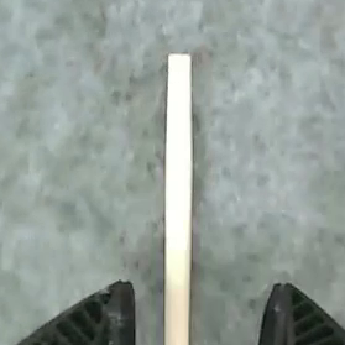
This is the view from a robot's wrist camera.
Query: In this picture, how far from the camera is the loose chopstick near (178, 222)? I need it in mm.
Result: 119 mm
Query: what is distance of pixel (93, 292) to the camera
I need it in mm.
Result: 126 mm
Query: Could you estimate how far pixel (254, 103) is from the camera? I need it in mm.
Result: 119 mm
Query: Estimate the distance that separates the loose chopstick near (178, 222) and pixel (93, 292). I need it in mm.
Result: 27 mm
